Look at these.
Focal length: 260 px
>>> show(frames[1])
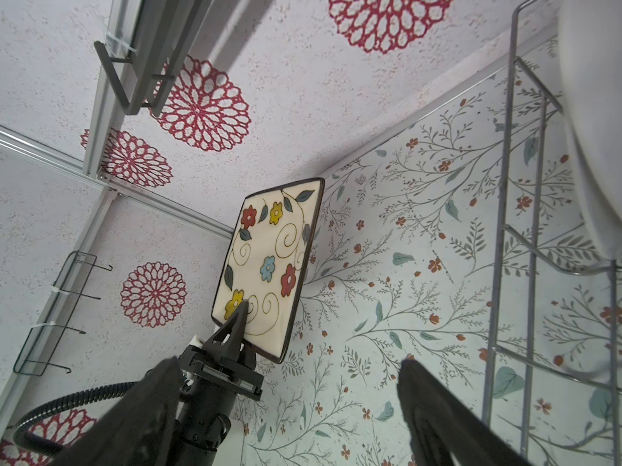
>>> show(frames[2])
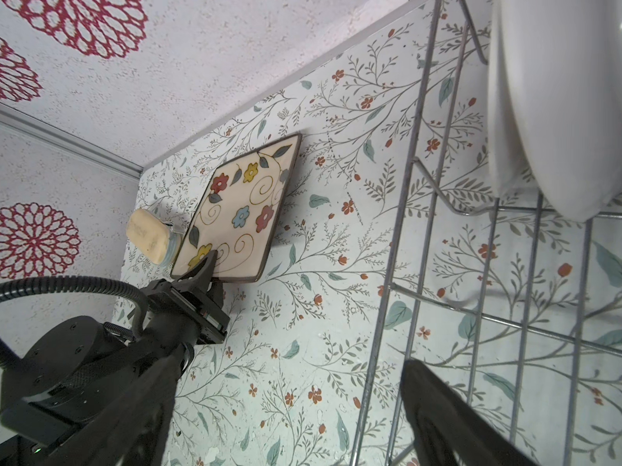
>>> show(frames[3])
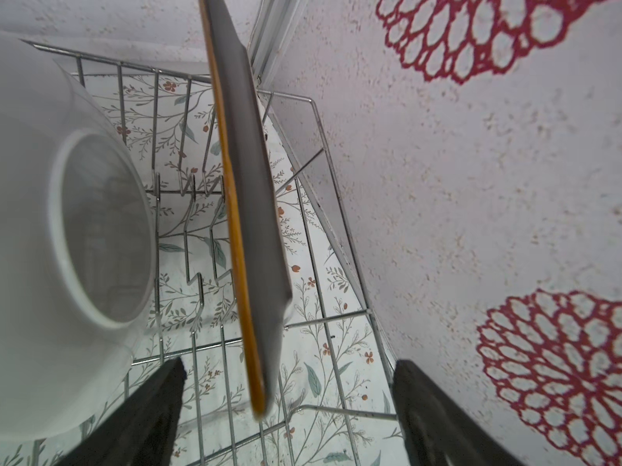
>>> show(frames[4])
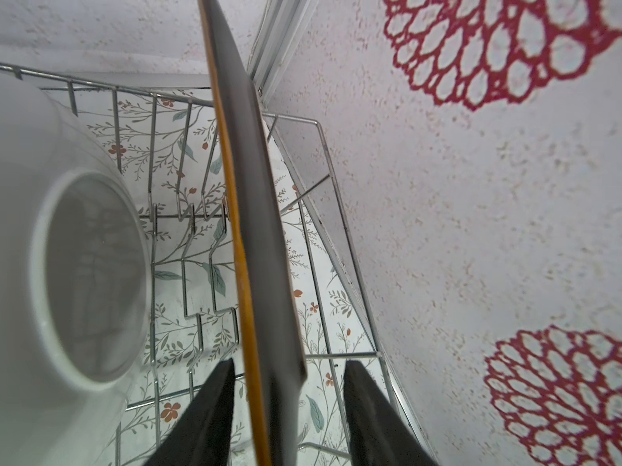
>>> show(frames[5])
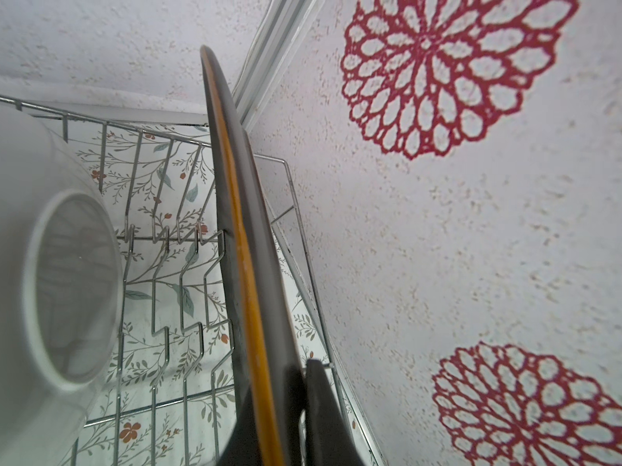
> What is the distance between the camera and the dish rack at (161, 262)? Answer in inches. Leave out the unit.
11
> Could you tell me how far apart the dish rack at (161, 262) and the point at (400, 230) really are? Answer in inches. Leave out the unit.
11
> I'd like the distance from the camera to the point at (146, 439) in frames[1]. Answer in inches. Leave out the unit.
3
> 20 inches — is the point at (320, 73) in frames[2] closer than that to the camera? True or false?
true
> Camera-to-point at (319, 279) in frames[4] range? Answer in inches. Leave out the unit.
14
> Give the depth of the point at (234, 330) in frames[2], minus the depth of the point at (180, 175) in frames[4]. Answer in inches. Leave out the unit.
3
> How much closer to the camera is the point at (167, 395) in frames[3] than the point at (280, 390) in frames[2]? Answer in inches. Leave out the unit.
9
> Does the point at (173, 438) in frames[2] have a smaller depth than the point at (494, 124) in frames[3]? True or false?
false
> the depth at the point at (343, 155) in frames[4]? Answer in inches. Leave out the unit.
15
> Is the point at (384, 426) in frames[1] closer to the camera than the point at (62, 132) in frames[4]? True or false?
false
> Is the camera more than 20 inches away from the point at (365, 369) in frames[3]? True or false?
false
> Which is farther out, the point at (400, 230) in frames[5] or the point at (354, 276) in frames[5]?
point at (354, 276) in frames[5]
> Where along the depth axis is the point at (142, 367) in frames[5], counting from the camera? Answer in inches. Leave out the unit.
9
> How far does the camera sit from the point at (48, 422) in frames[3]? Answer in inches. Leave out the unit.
4
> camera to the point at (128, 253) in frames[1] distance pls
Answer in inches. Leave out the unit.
27
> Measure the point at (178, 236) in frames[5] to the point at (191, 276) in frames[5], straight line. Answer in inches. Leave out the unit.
2
